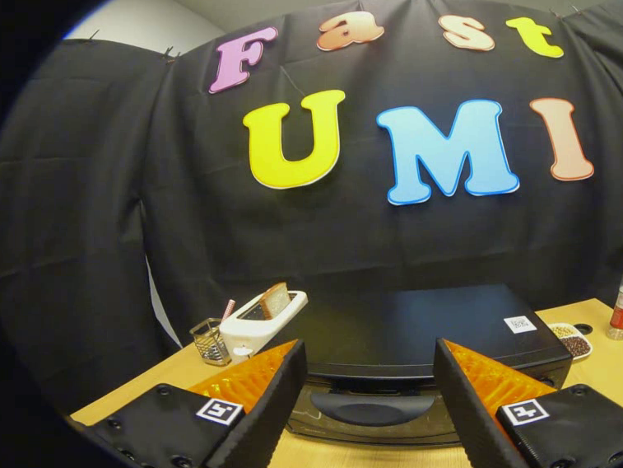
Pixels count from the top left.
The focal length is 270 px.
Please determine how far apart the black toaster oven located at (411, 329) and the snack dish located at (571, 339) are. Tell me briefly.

Estimated: 383mm.

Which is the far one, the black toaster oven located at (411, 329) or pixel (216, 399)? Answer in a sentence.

It's the black toaster oven located at (411, 329).

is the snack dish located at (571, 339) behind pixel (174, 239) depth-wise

no

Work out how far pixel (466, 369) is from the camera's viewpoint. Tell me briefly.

Estimated at 89mm.

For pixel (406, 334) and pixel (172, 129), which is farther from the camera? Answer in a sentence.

The more distant is pixel (172, 129).

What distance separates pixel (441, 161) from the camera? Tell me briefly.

Looks like 562mm.

